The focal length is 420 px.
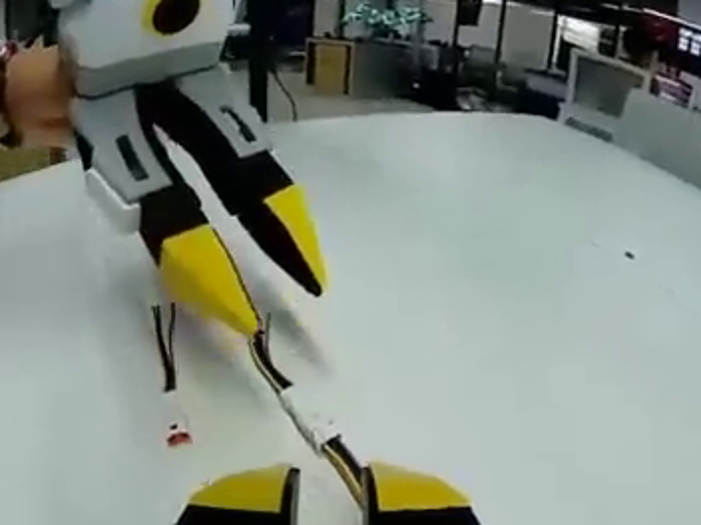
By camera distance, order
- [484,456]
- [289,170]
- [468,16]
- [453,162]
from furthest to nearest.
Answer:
[468,16], [453,162], [289,170], [484,456]

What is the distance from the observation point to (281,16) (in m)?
4.987

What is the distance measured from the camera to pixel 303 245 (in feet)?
0.590

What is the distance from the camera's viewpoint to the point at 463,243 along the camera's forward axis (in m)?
0.329

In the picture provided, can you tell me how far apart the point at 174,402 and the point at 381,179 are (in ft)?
1.048

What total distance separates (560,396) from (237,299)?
17.1cm

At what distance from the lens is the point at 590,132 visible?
1835mm

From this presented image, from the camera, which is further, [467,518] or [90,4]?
[90,4]

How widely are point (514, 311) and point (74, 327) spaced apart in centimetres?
27.5

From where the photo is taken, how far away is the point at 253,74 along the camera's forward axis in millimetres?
722

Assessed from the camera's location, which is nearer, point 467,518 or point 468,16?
point 467,518

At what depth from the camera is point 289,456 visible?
0.160 m

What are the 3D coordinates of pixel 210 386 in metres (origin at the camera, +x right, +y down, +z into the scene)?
(-0.067, 0.059, 0.187)

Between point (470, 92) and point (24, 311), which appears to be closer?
point (24, 311)

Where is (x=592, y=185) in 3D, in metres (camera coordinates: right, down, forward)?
(0.340, -0.110, 0.514)

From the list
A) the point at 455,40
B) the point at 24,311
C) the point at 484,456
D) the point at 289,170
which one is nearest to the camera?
the point at 484,456

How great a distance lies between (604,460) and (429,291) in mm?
151

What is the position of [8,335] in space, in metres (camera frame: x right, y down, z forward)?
(-0.210, 0.042, 0.193)

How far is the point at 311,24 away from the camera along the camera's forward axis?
16.867 feet

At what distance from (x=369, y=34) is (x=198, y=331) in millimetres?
5627

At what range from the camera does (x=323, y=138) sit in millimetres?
558

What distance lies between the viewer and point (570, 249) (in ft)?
1.115

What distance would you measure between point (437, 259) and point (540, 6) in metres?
5.448
